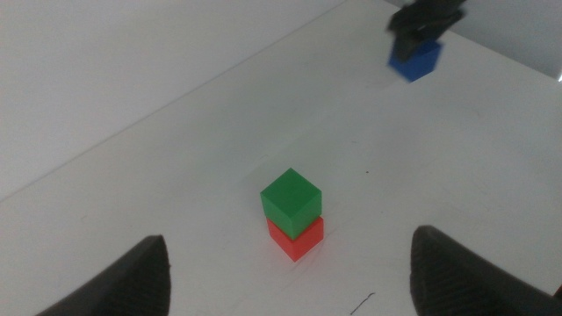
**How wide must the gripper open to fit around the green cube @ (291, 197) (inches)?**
2.7 in.

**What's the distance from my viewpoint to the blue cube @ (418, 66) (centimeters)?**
54.6 cm.

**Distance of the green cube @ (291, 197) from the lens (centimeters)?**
45.0 cm.

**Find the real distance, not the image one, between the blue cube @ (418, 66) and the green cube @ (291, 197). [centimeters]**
26.2 cm.

